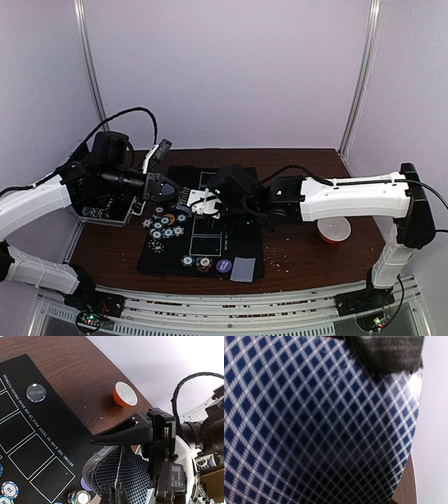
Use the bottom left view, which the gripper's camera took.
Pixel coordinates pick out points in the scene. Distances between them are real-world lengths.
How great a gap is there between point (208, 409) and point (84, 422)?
34.2cm

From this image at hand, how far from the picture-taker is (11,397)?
298 millimetres

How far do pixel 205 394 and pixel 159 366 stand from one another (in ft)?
1.016

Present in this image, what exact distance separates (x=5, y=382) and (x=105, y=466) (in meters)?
0.378

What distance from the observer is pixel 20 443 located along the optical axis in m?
0.271

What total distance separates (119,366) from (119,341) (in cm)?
15.5

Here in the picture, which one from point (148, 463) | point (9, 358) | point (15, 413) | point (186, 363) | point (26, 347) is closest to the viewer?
point (148, 463)

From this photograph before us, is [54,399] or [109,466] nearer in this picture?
[109,466]

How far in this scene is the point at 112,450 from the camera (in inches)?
5.81

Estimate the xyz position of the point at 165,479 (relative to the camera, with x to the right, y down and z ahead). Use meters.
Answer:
(0.043, 0.048, 0.096)

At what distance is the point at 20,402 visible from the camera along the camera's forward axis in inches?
12.30

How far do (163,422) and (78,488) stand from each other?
0.904 feet

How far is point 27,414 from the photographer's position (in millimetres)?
313

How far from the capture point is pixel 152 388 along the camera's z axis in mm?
763

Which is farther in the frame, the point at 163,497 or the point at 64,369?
the point at 64,369

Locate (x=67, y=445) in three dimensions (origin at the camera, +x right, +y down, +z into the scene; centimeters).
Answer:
(-12.1, 6.7, 34.7)

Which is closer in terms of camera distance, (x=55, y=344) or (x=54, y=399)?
(x=54, y=399)

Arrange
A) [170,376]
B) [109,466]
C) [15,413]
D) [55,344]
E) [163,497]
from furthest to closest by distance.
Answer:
1. [170,376]
2. [55,344]
3. [15,413]
4. [109,466]
5. [163,497]

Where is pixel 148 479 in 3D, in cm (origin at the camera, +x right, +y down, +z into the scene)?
(4.5, 7.4, 15.2)

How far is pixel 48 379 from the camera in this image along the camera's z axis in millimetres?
405

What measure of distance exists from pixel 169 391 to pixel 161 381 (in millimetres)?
78

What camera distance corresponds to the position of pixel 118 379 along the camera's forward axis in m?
0.672

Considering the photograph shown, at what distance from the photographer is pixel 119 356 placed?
29.37 inches
